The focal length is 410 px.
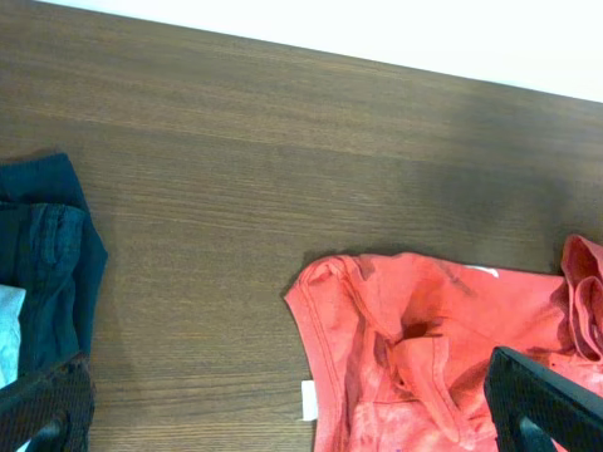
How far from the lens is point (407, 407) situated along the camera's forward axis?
37.8cm

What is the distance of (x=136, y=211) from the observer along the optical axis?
386 millimetres

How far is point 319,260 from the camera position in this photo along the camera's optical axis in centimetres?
40.7

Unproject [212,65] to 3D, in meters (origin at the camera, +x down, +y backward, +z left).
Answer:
(-0.185, -0.469, 0.102)

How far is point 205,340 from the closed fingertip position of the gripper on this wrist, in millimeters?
288

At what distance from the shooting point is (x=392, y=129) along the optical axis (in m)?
0.51

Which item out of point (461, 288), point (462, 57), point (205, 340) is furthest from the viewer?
point (462, 57)

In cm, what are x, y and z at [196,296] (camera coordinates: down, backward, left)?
(6.5, -37.3, 9.7)

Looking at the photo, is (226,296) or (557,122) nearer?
(226,296)

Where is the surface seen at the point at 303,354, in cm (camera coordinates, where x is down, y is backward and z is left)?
(12.0, -38.1, -0.2)

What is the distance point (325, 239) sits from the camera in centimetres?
42.9

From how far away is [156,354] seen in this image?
34.8cm

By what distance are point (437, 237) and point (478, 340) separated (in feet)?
0.39

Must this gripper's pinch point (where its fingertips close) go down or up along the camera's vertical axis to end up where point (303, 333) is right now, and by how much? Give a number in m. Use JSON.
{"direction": "down", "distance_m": 0.067}

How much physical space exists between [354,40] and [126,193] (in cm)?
33.2

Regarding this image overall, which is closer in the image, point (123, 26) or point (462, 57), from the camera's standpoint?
point (123, 26)

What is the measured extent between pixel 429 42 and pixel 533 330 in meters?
0.37

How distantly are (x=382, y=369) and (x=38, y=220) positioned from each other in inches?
12.76

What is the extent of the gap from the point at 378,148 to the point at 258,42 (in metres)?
0.20

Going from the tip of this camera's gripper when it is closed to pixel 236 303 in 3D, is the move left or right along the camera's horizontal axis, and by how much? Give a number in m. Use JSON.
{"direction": "left", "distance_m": 0.058}

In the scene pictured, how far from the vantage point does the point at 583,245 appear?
0.49 m

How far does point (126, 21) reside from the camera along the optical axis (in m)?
0.46

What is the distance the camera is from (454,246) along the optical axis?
0.47m

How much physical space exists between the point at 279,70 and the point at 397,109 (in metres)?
0.16

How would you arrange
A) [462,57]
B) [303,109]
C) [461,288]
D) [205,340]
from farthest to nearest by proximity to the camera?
1. [462,57]
2. [303,109]
3. [461,288]
4. [205,340]

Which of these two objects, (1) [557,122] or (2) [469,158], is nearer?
(2) [469,158]

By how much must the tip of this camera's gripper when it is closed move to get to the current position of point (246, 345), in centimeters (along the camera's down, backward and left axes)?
(7.5, -27.5, 4.7)
